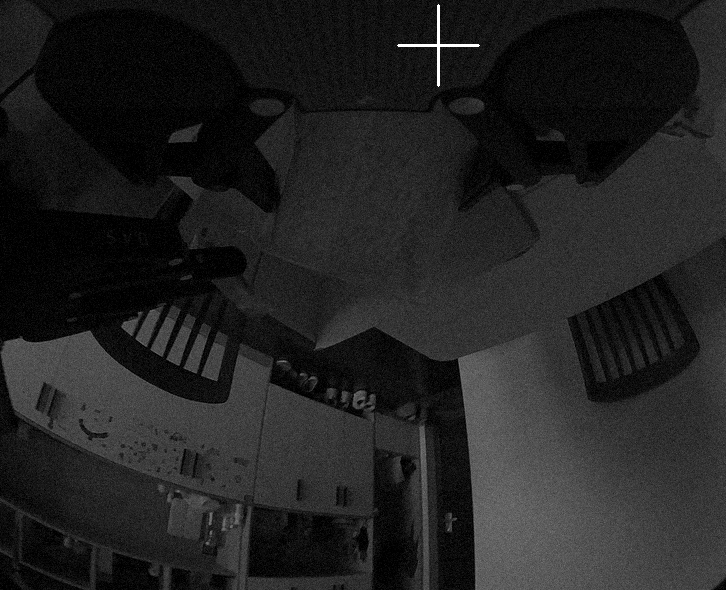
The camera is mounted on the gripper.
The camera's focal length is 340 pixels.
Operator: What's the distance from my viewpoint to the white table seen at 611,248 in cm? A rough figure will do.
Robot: 40 centimetres
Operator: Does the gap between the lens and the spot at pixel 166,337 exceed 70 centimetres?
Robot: Yes
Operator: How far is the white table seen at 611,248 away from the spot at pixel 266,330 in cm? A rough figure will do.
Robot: 184 centimetres
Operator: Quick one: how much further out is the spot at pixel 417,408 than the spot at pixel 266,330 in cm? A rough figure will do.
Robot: 79 centimetres
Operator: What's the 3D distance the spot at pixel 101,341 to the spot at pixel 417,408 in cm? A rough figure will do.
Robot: 254 centimetres
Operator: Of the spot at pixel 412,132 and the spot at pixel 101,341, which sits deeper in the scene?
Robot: The spot at pixel 101,341
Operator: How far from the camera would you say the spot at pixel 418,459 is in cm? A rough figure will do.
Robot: 277 centimetres
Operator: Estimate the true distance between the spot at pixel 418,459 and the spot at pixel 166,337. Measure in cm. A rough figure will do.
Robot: 233 centimetres
